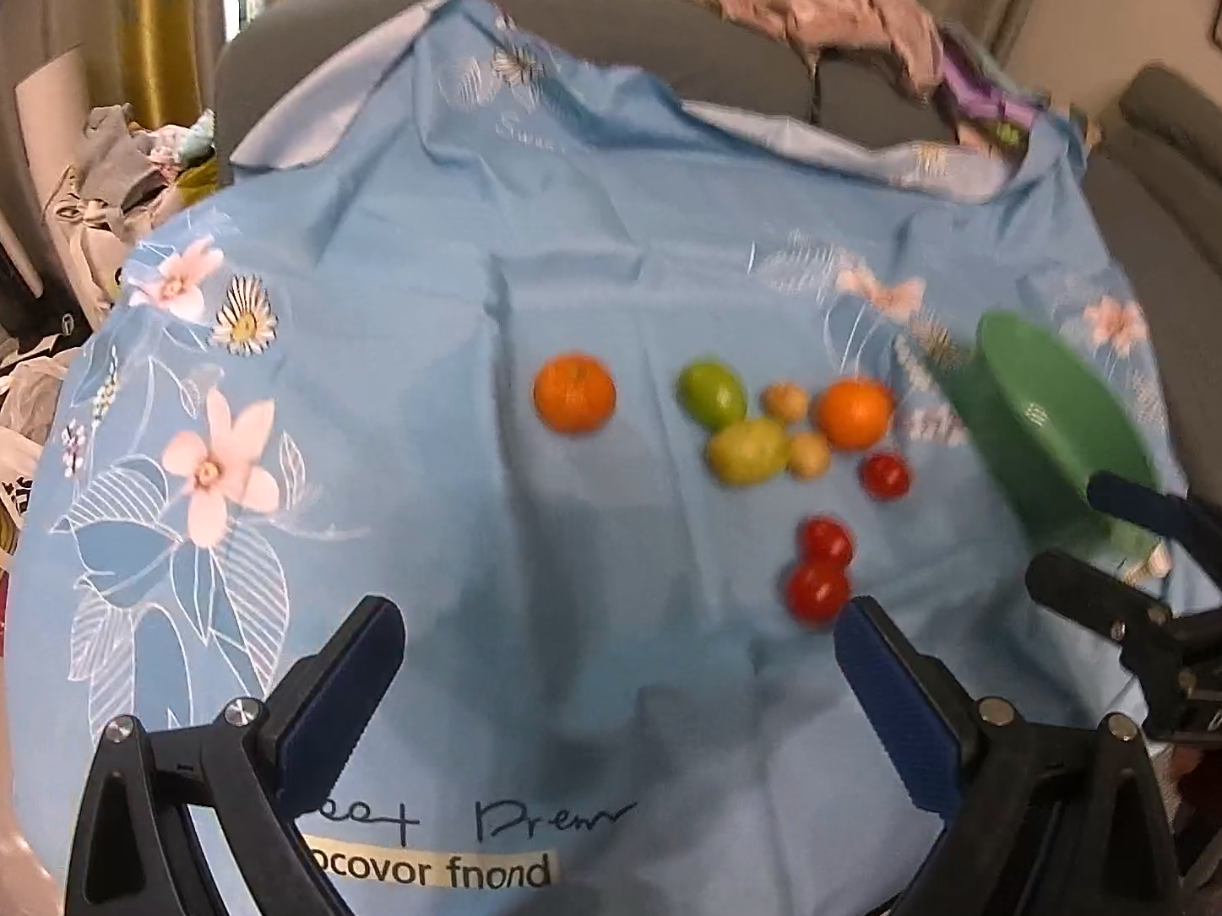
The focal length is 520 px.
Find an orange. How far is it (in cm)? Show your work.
Location: (574, 387)
Edge pixels: (533, 393), (616, 393)
Size in pixels = 616 - 533 = 83 px
Real size ~ 4.1 cm
Depth = focal length * real size / size in pixels = 520 * 4.1 / 83 = 25.7 cm
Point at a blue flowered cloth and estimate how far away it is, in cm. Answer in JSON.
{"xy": [612, 780], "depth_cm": 14.9}
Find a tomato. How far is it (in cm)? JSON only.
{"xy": [823, 540], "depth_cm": 23.3}
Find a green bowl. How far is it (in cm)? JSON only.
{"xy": [1057, 399], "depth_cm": 33.6}
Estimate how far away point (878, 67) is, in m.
0.531
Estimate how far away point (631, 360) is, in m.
0.311
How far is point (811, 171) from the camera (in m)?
0.580
